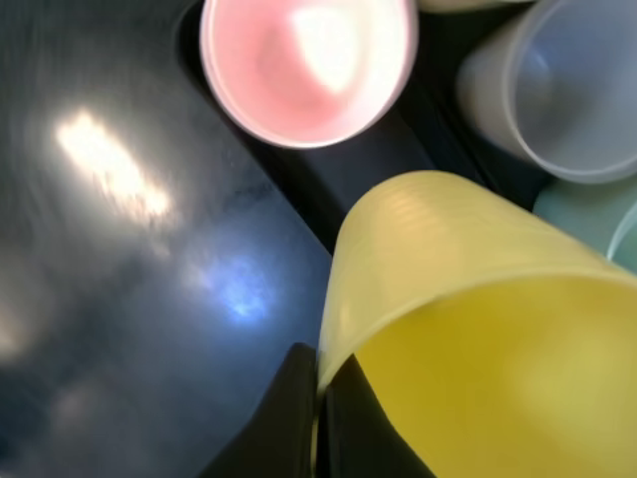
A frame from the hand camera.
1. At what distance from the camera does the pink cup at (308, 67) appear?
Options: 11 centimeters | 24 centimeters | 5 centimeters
24 centimeters
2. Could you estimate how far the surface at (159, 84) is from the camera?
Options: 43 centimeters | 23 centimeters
23 centimeters
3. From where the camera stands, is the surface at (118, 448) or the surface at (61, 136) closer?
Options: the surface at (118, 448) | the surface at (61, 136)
the surface at (61, 136)
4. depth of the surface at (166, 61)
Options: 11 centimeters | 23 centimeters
23 centimeters
